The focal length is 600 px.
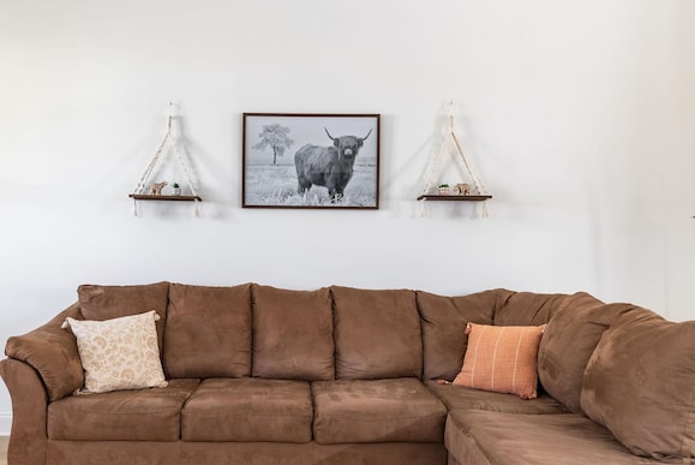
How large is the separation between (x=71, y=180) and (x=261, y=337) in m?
1.56

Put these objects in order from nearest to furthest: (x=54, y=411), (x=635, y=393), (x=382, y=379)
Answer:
(x=635, y=393)
(x=54, y=411)
(x=382, y=379)

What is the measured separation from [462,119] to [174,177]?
181 centimetres

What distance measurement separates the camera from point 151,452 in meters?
2.64

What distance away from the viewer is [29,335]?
2.78 metres

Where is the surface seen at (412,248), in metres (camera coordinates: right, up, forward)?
(0.40, -0.10, 3.71)

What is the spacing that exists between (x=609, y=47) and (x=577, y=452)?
2.68 m

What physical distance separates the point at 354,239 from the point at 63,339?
1.70 metres

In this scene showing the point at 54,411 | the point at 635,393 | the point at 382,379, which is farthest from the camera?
the point at 382,379

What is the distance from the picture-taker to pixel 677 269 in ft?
12.2

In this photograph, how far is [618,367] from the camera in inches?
86.9

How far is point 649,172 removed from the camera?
3.73 meters

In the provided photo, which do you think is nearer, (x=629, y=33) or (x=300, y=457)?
(x=300, y=457)

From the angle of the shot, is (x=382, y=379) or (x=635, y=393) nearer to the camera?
(x=635, y=393)

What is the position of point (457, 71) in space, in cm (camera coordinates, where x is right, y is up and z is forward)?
(68, 100, 372)

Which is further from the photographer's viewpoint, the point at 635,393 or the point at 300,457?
the point at 300,457

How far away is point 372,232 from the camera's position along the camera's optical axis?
370 cm

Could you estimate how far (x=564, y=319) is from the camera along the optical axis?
2789 mm

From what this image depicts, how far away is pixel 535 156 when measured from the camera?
3.72m

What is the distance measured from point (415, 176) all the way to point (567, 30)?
4.26 feet

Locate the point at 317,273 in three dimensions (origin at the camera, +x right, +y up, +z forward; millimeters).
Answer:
(-186, -252, 3697)

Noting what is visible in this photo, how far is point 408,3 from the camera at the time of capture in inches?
146

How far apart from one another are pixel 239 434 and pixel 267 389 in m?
0.29
